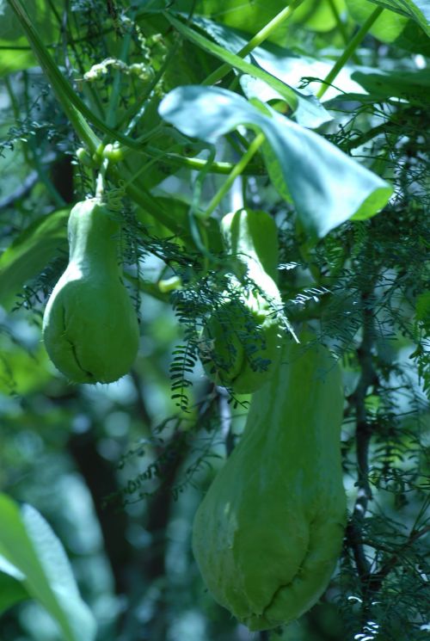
Query: For this image, is the camera closer to the large chayote fruit @ (278, 497) or not, when compared with the spot at (404, 91)? Yes or no?
Result: Yes.
Query: Which is nearer in depth, the spot at (179, 257) or the broad heart-shaped leaf @ (290, 157)?
Result: Pretty sure it's the broad heart-shaped leaf @ (290, 157).
Query: Tell me the distance from the viewpoint to the spot at (236, 523).
Result: Depth: 90.9 cm.
